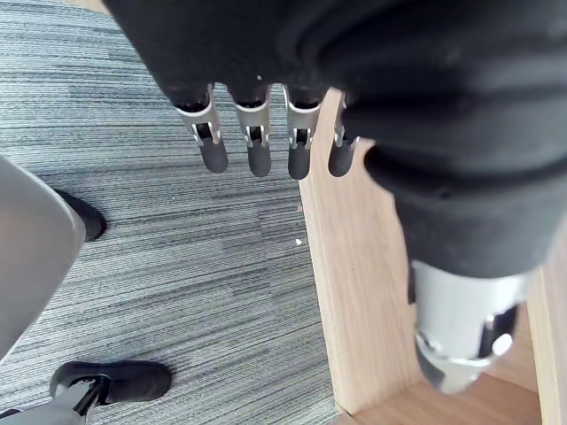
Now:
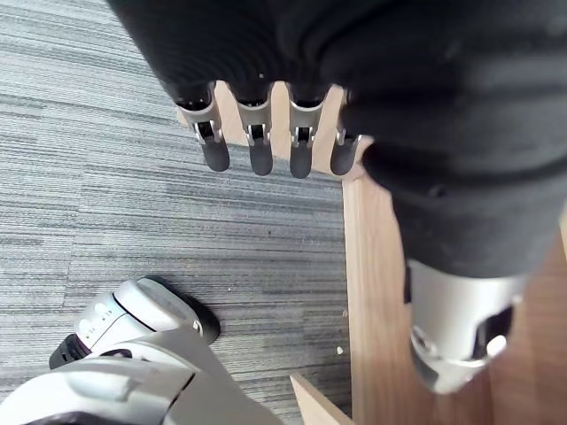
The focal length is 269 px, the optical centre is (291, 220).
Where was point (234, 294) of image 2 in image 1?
[180, 202]
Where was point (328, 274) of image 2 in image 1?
[278, 173]
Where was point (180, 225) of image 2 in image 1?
[97, 133]
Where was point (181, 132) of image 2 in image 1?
[71, 20]
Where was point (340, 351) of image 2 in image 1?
[299, 243]
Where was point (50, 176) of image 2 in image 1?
out of view
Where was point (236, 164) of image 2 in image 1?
hidden
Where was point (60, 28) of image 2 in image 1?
out of view
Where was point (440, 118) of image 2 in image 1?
on the gripper
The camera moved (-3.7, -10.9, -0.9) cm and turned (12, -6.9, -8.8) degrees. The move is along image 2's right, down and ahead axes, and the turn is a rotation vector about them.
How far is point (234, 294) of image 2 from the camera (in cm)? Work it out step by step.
In image 1: (180, 202)
Lens distortion: small
Without the rotation = (180, 202) rotated by (-12, 6.9, 8.8) degrees = (216, 244)
Shift in y = 244 - 294 = -50 px
Pixels from centre = 244 - 220 = 24 px
Depth = (focal length · move down - pixels from centre · move ahead) / shift = (269 · (-10.9) - 24 · (-0.9)) / (-50) = (-2932.1 - (-21.6)) / (-50) = -2910.5 / (-50) = 58.2 cm
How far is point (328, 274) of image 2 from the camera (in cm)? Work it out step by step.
In image 1: (278, 173)
Lens distortion: small
Without the rotation = (278, 173) rotated by (-12, 6.9, 8.8) degrees = (313, 231)
Shift in y = 231 - 274 = -43 px
Pixels from centre = 231 - 220 = 11 px
Depth = (focal length · move down - pixels from centre · move ahead) / shift = (269 · (-10.9) - 11 · (-0.9)) / (-43) = (-2932.1 - (-9.9)) / (-43) = -2922.2 / (-43) = 68.0 cm
